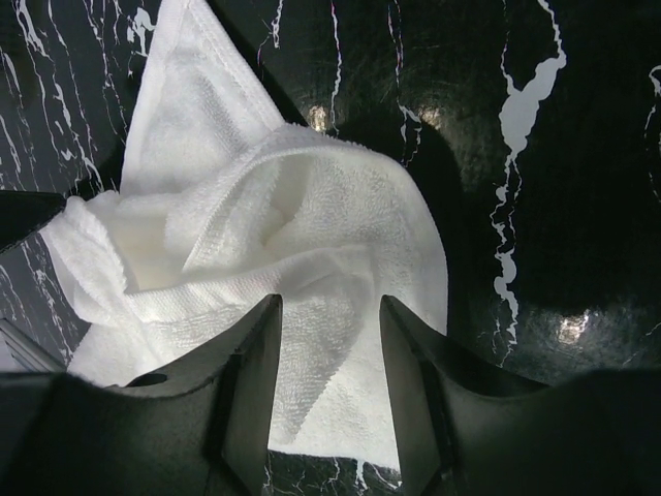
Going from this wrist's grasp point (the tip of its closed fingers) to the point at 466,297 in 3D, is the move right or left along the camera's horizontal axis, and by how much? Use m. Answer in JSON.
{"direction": "right", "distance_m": 0.052}

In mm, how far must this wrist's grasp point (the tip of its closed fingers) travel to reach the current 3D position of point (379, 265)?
25

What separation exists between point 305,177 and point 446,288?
2.68 inches

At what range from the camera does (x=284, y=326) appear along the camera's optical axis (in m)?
0.154

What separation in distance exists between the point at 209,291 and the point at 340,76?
9.9cm

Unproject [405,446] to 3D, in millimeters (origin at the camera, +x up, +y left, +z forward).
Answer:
(-50, -18, 104)

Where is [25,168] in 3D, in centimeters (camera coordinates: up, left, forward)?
(7.6, 28.3, 36.5)

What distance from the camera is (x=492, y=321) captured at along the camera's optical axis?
0.153 m

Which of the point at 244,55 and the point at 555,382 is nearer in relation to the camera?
the point at 555,382

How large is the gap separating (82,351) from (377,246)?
0.938 ft

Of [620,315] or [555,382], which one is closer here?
[620,315]

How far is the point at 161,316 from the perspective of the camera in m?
0.180

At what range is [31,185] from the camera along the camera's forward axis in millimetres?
370

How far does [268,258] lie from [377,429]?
3.88 inches

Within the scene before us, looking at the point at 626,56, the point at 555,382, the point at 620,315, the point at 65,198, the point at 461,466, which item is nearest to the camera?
the point at 461,466

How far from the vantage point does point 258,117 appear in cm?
17.3

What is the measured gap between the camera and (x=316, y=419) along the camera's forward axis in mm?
205

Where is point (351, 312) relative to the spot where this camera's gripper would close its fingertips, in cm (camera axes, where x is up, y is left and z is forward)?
(-0.4, -0.8, 0.5)

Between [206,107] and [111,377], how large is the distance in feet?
0.762

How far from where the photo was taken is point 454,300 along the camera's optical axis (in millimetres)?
159

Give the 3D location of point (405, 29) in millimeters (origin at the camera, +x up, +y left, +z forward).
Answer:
(73, -23, 132)

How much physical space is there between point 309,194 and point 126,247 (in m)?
0.117

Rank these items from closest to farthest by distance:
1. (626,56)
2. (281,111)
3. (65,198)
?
(626,56) → (281,111) → (65,198)

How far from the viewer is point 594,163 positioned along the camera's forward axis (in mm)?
116

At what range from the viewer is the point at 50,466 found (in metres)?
0.035

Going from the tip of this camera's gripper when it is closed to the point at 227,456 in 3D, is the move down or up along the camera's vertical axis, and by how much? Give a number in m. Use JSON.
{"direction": "down", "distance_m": 0.019}

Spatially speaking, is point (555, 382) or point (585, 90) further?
point (555, 382)
